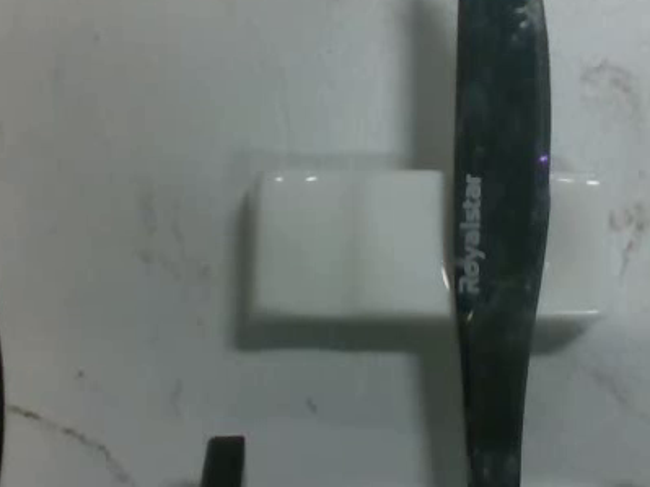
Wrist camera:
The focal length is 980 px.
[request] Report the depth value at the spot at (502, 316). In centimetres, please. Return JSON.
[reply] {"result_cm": 19}
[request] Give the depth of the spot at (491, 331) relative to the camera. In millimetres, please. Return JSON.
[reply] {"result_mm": 190}
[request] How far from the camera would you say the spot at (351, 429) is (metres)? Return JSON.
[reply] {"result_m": 0.20}
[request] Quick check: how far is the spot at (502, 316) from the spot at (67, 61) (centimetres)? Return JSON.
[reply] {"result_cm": 11}
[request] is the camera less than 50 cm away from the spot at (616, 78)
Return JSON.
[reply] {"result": true}
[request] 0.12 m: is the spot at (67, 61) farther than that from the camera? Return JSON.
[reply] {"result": true}
